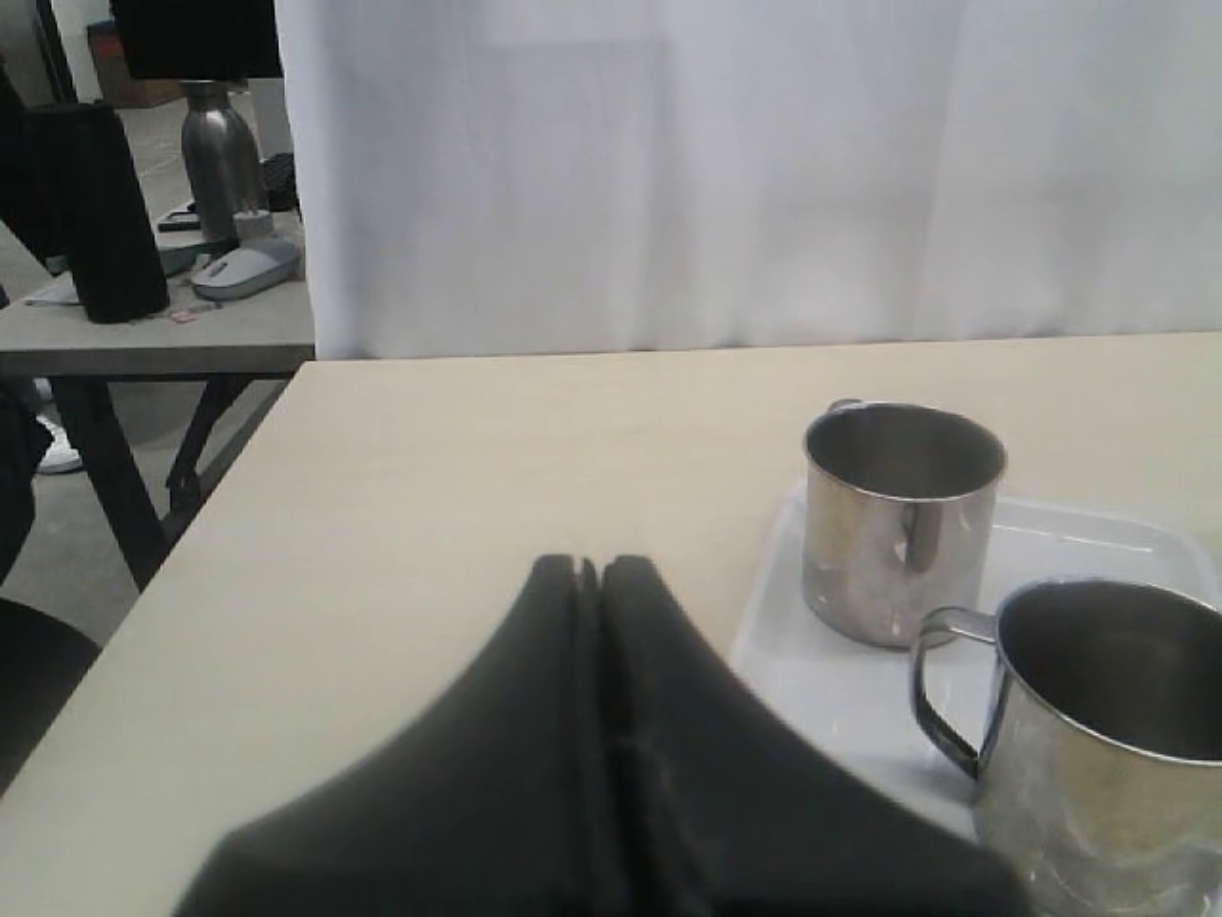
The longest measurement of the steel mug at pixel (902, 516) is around 4 inches.
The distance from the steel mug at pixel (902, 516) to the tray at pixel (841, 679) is 3 inches.
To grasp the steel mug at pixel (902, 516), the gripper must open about 3 inches.
